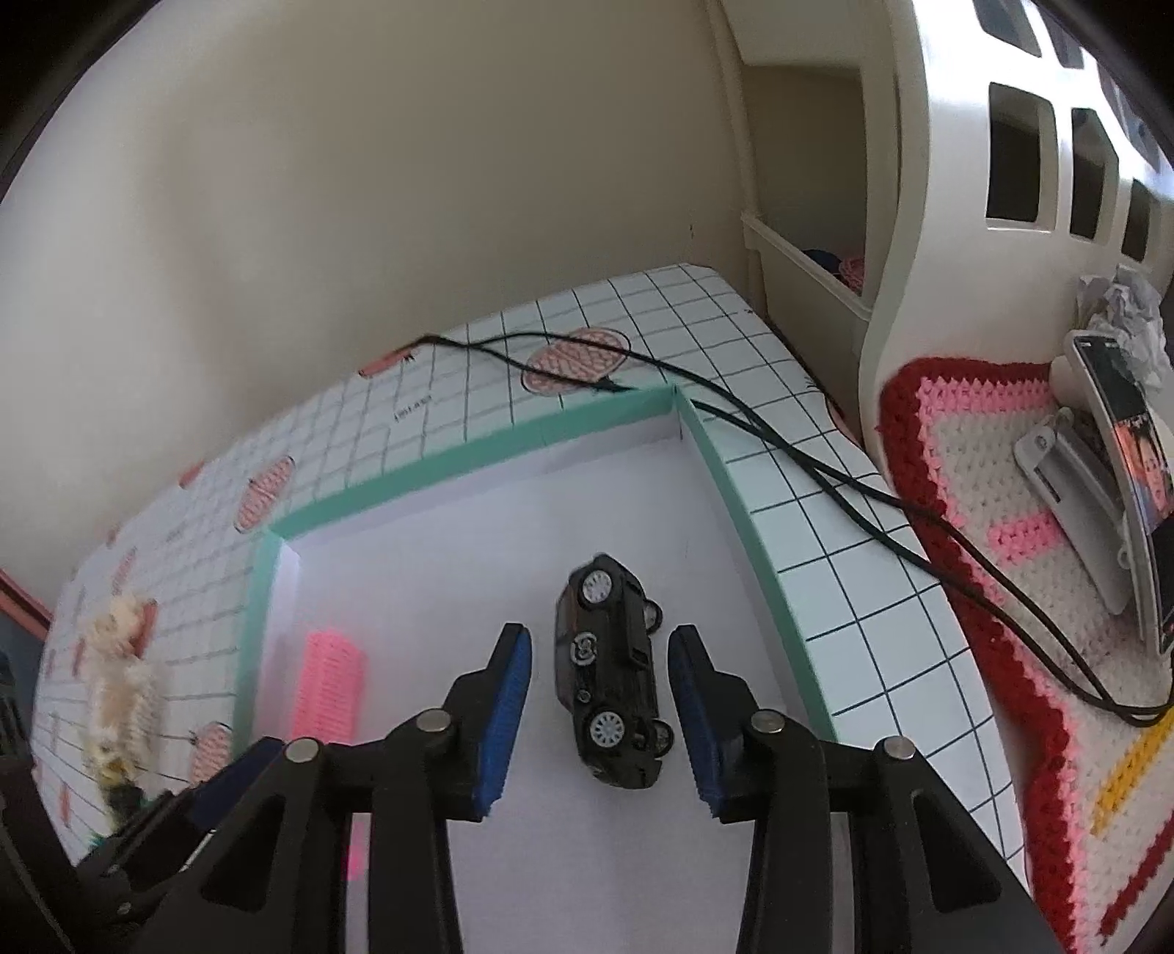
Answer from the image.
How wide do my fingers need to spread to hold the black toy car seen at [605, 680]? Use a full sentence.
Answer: The physical width of the black toy car seen at [605, 680] comes out to 2.9 cm.
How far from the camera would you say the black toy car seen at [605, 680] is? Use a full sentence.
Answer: From the viewpoint of this photo, the black toy car seen at [605, 680] is 12.1 cm away.
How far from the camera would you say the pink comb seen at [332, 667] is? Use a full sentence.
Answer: In this image, the depth of the pink comb seen at [332, 667] is roughly 15.5 cm.
